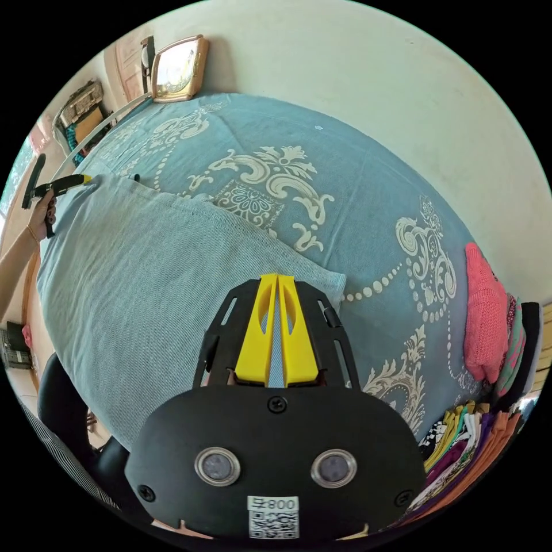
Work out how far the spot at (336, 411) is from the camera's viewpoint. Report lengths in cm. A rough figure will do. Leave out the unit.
4
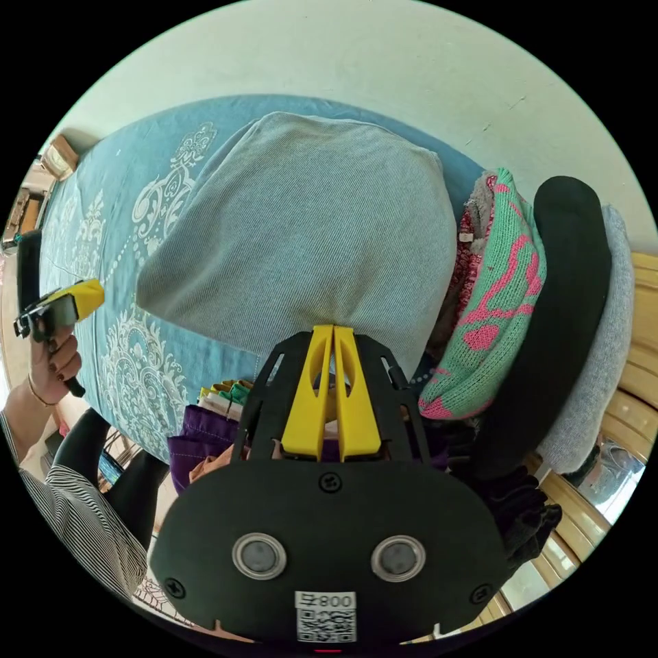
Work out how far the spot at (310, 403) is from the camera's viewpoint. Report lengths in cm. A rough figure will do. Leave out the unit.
7
